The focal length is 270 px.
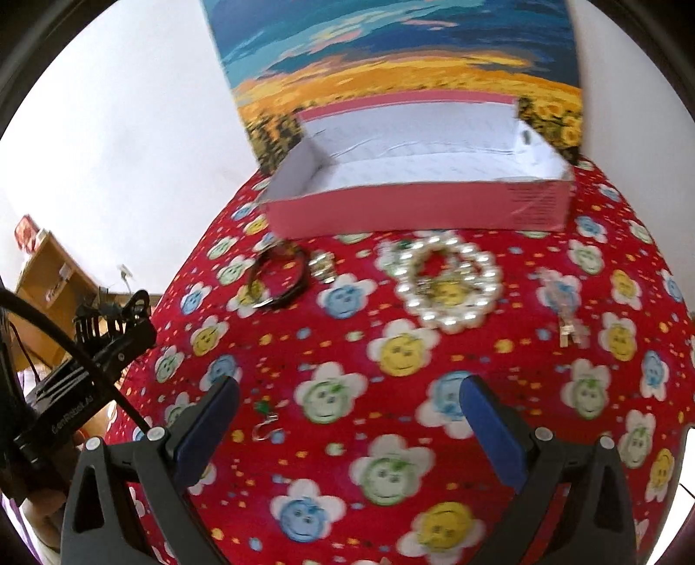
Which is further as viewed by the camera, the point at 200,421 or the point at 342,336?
the point at 342,336

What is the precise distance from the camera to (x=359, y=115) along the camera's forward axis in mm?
270

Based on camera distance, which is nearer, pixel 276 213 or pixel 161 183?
pixel 276 213

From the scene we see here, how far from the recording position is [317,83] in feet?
0.863

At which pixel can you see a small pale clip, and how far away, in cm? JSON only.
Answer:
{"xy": [565, 304], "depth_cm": 13.2}

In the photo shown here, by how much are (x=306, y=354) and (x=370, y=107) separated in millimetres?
287

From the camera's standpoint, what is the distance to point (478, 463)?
0.343ft

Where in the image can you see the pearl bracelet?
[450, 283]

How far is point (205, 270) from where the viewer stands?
264 millimetres

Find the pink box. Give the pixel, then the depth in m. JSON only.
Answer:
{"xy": [417, 209], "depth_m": 0.193}

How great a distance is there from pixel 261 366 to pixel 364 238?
5.23 inches

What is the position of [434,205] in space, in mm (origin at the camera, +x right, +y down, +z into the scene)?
(66, -73, 187)

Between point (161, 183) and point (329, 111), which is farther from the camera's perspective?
point (161, 183)

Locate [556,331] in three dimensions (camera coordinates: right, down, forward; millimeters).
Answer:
(134, 20, 133)

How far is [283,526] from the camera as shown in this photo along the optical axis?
106mm

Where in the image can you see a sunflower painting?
(391, 57)

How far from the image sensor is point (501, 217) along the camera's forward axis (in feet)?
0.590

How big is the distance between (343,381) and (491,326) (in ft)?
0.320

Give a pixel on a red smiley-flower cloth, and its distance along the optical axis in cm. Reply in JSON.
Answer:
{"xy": [391, 435], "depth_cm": 12.7}

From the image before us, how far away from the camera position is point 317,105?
288 mm

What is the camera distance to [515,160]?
25.0 centimetres

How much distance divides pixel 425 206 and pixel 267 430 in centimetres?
19.2
